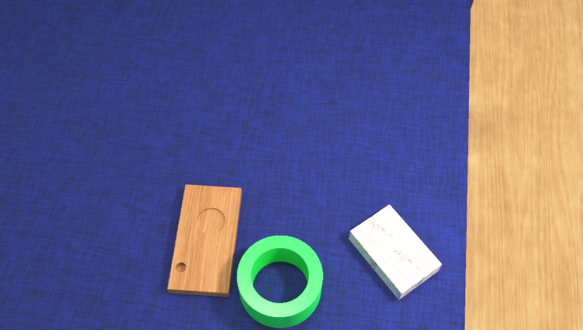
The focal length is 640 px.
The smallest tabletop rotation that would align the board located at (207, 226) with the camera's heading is 4 degrees.
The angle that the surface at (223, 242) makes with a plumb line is 90 degrees.
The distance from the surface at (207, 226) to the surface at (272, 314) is 0.171 m.
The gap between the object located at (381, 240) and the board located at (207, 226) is 0.159 m.
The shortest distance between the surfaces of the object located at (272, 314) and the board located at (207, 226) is 0.012 m.
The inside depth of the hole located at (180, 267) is 0.009 m.
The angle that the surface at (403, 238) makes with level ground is 0 degrees.
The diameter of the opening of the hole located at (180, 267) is 0.014 m.
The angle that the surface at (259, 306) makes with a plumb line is 89 degrees.
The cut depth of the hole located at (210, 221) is 0.003 m.
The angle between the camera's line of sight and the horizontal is 60 degrees.
